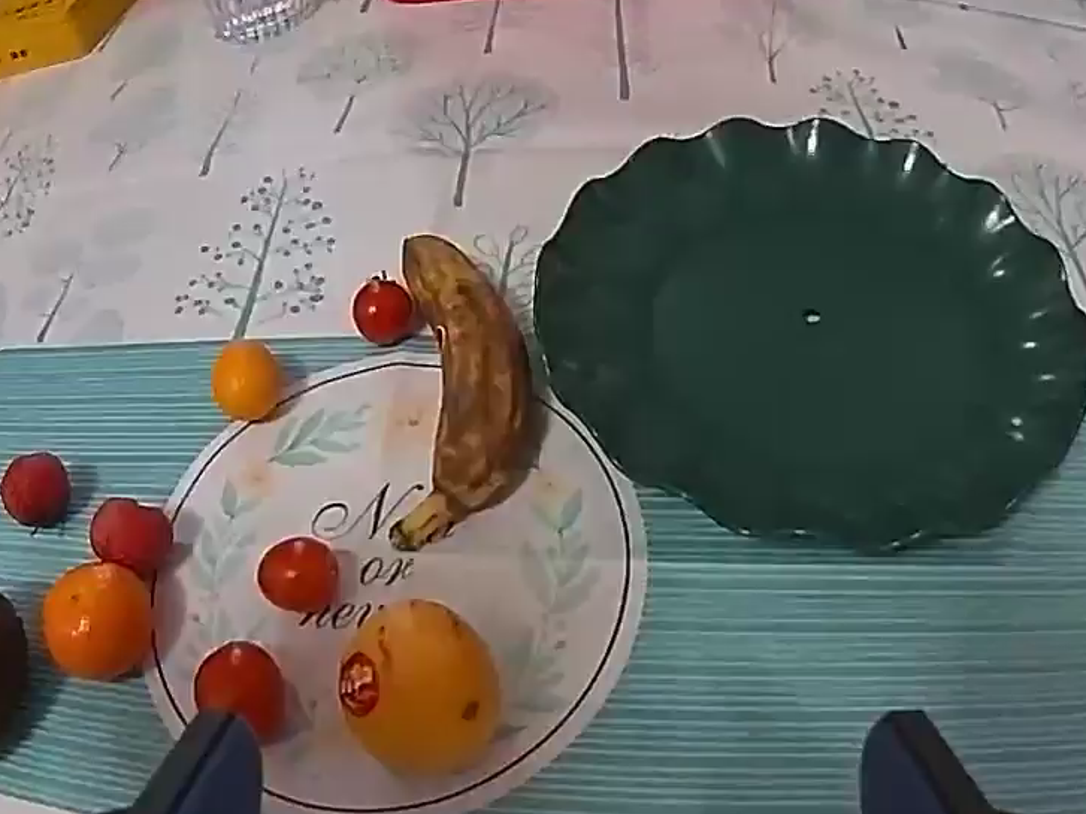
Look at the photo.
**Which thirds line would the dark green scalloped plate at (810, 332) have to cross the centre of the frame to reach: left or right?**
Left

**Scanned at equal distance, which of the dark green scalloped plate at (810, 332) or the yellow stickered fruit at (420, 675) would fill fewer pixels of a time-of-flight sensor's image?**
The yellow stickered fruit

